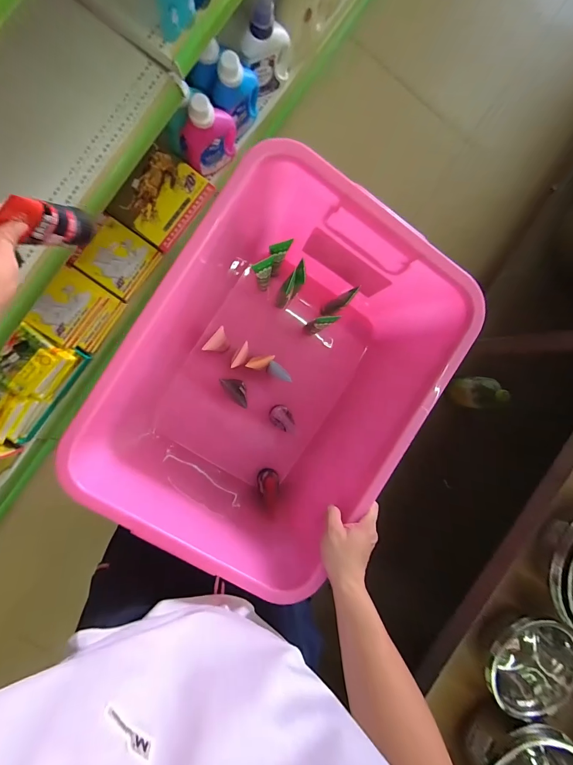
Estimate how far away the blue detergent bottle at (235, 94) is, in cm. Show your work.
Edges: (226, 49), (238, 139)
Physical span ~ 23.4 cm
Span in pixels = sqrt((238 - 226)**2 + (139 - 49)**2) = 91 px
Focal length ~ 330 px
Depth = focal length * physical span / span in pixels = 330 * 23.4 / 91 = 84.9 cm
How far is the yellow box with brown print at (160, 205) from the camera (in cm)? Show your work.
Edges: (187, 163), (135, 233)
Physical span ~ 24.3 cm
Span in pixels = sqrt((187 - 135)**2 + (233 - 163)**2) = 87 px
Depth = focal length * physical span / span in pixels = 330 * 24.3 / 87 = 92.2 cm
